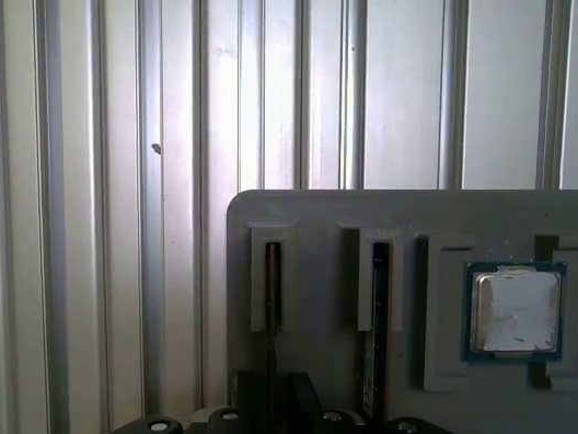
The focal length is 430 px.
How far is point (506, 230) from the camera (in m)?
0.163
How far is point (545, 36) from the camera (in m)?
0.166
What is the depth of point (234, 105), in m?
0.169
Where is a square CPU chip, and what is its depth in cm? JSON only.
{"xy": [512, 322], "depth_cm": 15.5}
